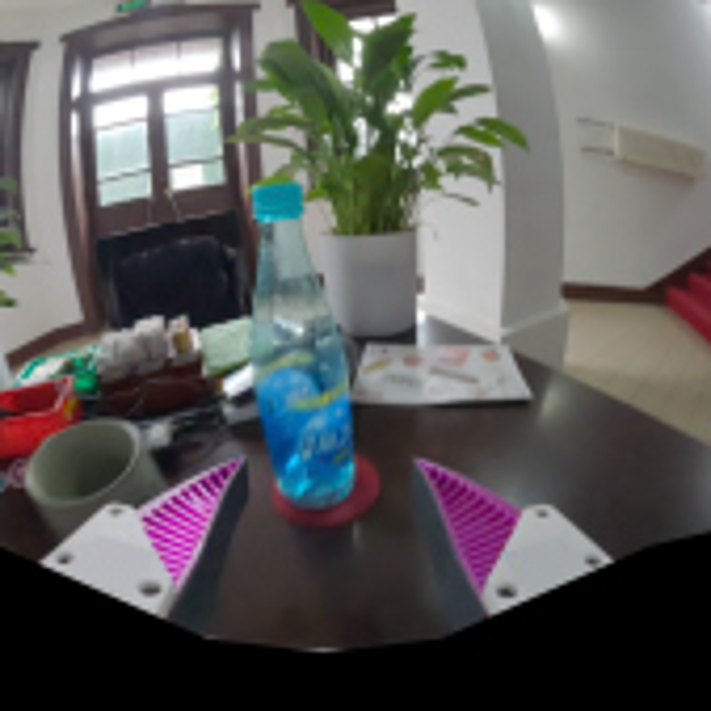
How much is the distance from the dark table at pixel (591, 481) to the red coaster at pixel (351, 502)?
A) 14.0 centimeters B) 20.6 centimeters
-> B
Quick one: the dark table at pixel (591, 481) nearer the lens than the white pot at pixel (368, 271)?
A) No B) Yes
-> B
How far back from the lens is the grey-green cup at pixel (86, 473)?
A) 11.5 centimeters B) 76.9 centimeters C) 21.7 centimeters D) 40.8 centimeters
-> C
